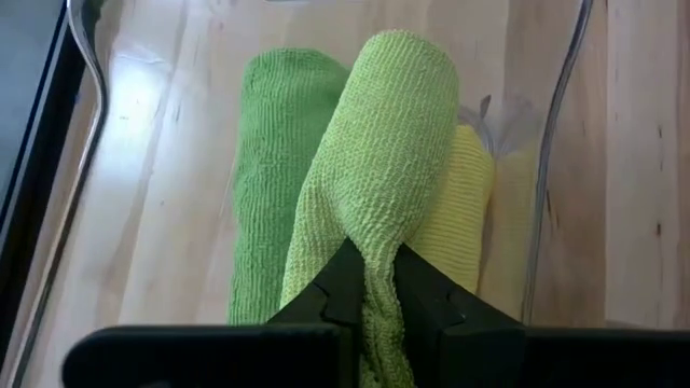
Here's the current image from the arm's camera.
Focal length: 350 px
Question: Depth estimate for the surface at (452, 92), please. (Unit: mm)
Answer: Maybe 120mm.

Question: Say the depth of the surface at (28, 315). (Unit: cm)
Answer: It's about 25.0cm away.

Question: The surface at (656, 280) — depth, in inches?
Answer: Around 5.7in.

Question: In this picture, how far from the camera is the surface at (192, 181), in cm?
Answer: It's about 23.0cm away.

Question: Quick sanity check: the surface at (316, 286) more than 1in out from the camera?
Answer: Yes.

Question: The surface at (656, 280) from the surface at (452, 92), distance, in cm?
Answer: roughly 12.0cm

